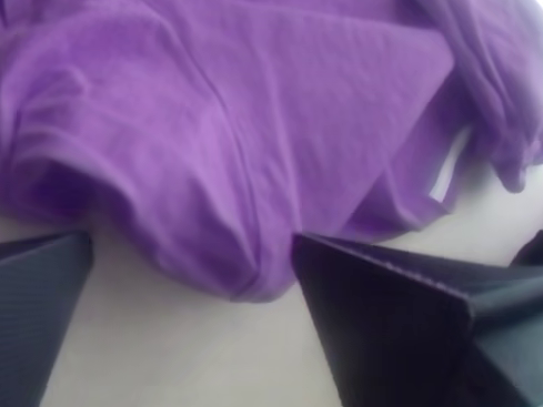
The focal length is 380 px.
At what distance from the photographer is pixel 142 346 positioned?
0.502 feet

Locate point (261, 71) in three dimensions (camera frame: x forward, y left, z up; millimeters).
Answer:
(145, 3, 52)

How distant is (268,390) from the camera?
0.17 meters

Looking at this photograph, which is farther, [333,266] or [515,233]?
[515,233]

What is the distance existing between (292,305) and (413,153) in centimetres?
9.8

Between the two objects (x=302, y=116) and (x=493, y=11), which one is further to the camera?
(x=493, y=11)

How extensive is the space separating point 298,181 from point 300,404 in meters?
0.12

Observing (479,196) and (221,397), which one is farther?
(479,196)

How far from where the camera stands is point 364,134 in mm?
157

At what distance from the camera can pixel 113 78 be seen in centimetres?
12.2

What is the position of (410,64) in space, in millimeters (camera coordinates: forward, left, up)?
(165, -69, 62)

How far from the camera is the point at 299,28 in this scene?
0.500ft

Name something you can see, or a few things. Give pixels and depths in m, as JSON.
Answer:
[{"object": "t-shirt", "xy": [241, 101], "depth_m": 0.139}]

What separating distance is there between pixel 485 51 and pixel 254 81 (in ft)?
0.46

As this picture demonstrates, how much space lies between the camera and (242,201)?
130mm

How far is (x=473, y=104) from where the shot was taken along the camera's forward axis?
19.3 centimetres

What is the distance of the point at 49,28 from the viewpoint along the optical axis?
0.12 meters
